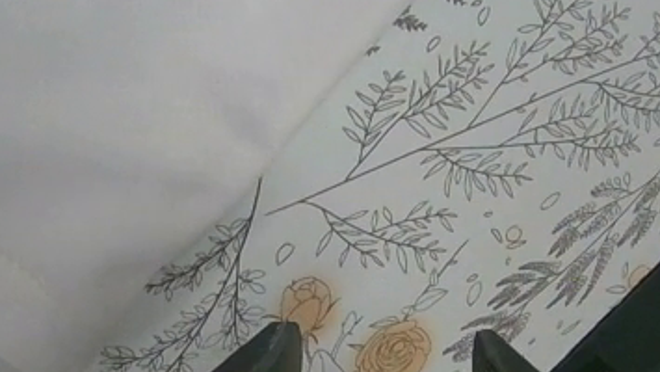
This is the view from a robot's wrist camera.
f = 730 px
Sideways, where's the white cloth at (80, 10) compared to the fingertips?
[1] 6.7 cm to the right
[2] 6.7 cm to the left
2
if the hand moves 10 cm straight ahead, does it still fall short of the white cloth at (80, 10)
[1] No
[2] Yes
1
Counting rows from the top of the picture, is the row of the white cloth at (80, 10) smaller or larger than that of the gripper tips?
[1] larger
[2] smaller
2
